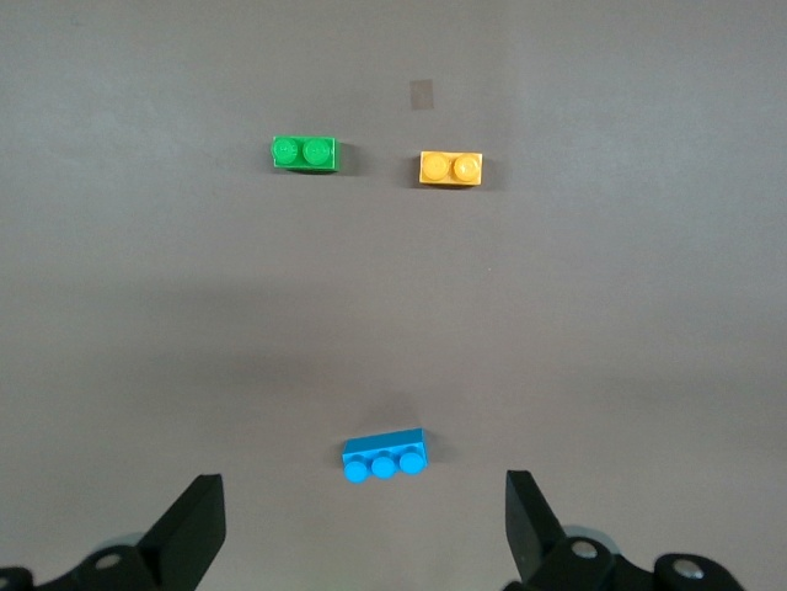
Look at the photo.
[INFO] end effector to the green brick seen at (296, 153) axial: 33.0 cm
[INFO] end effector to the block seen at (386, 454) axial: 36.7 cm
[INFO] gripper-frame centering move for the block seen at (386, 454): 0.2 cm left, 14.6 cm down
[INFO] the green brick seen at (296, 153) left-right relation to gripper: left
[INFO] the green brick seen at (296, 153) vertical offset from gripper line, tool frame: 18.2 cm up
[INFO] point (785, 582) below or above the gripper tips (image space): below
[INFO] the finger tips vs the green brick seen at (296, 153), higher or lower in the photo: lower
